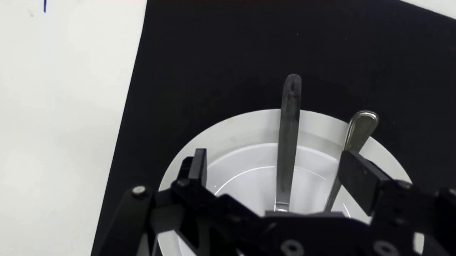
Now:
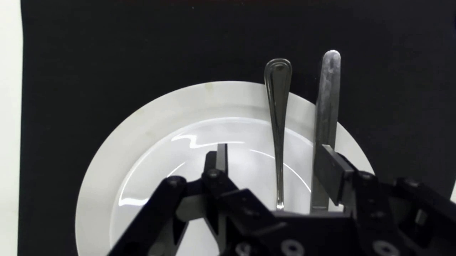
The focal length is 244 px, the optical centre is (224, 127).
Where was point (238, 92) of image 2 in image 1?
[320, 123]
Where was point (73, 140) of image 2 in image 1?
[164, 125]
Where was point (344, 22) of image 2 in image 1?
[443, 78]
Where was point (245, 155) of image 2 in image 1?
[308, 175]
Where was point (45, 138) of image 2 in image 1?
[142, 118]
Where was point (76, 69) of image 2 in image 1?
[179, 67]
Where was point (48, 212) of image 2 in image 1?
[133, 175]
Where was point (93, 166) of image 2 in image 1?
[181, 154]
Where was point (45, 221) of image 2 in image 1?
[129, 181]
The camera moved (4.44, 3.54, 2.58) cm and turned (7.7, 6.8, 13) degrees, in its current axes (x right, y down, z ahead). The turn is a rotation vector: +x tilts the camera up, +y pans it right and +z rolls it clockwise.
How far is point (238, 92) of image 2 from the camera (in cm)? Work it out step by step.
In image 1: (320, 123)
Lens distortion: small
With the camera's turn undone = (320, 123) rotated by (-7.7, -6.8, -13) degrees = (289, 138)
Disparity in x = 289 − 238 = 51 px
Pixels from centre = 289 − 224 = 65 px
Depth = (focal length × move right − pixels from centre × move ahead) ÷ disparity = (244 × 4.44 − 65 × 2.58) ÷ 51 = (1083.36 − 167.7) ÷ 51 = 915.66 ÷ 51 = 18.0 cm
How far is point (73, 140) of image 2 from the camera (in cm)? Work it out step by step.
In image 1: (164, 125)
Lens distortion: small
With the camera's turn undone = (164, 125) rotated by (-7.7, -6.8, -13) degrees = (136, 176)
Disparity in x = 136 − 73 = 63 px
Pixels from centre = 136 − 224 = -88 px
Depth = (focal length × move right − pixels from centre × move ahead) ÷ disparity = (244 × 4.44 − (-88) × 2.58) ÷ 63 = (1083.36 − (-227.04)) ÷ 63 = 1310.4 ÷ 63 = 20.8 cm
